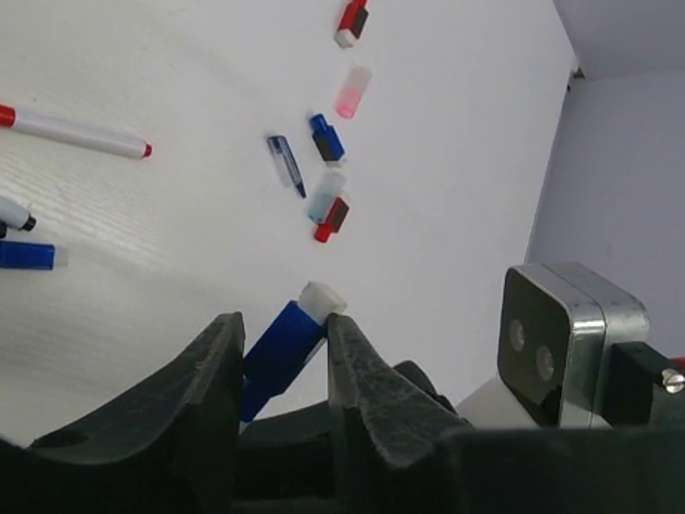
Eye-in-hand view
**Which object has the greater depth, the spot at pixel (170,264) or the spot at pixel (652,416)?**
the spot at pixel (170,264)

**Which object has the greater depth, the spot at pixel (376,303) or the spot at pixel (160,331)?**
the spot at pixel (376,303)

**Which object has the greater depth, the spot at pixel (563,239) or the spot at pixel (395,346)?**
the spot at pixel (563,239)

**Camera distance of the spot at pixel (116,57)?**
about 28.3 centimetres

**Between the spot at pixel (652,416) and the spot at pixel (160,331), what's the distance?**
about 24.6 centimetres

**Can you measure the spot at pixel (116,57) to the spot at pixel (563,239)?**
about 65.5 centimetres

